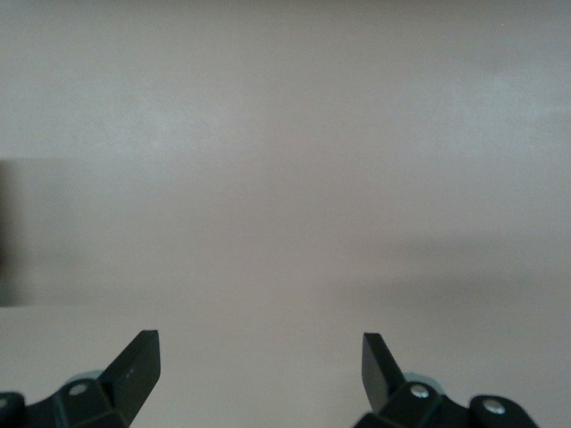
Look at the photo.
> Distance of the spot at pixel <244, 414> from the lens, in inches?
Estimated at 24 in.
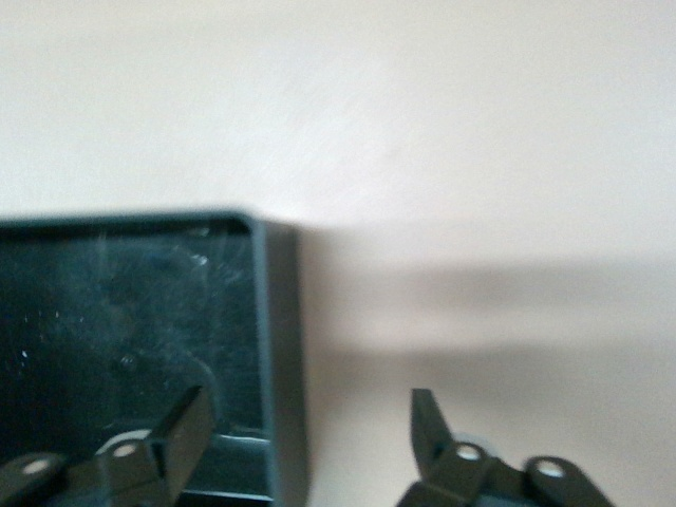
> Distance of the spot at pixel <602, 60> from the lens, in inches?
Estimated at 10 in.
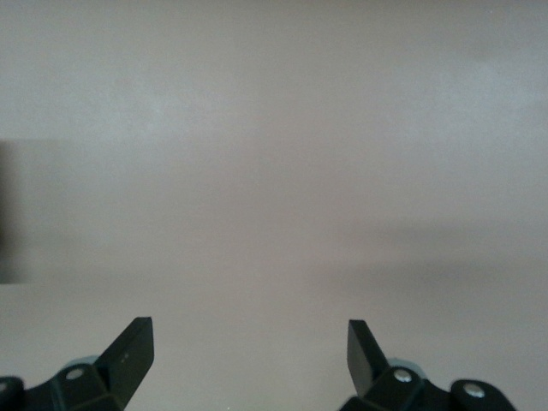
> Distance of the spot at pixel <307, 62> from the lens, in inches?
Estimated at 21 in.
